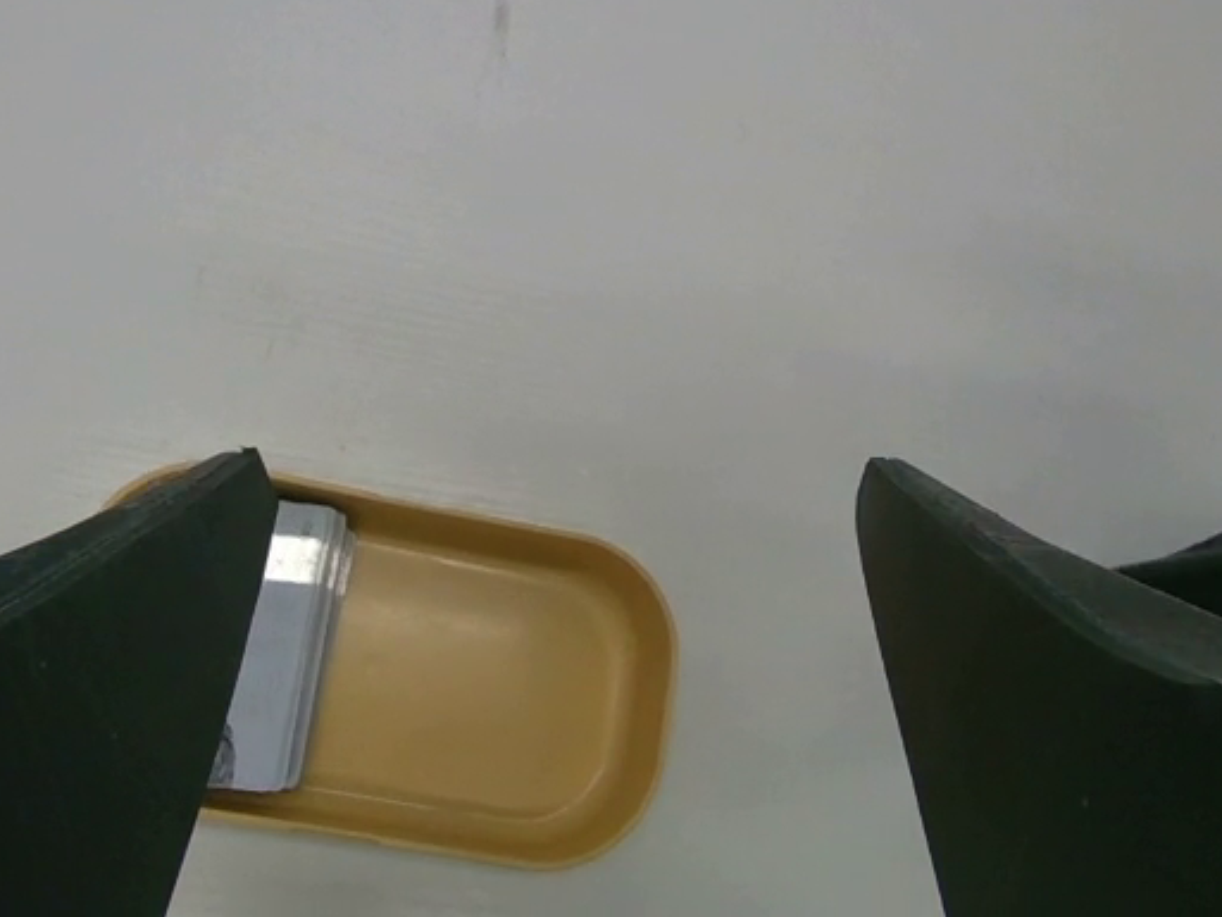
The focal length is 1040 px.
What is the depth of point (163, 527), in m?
0.114
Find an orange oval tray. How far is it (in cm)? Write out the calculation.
Location: (656, 663)
Opposite edges: (421, 848), (488, 519)
Span in pixels = sqrt((488 - 421)^2 + (848 - 519)^2) = 336 px
Real span: about 10.8 cm
Depth = focal length * real span / span in pixels = 1040 * 10.8 / 336 = 33.4 cm
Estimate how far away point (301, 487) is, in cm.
33.5
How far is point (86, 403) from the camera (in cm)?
35.9
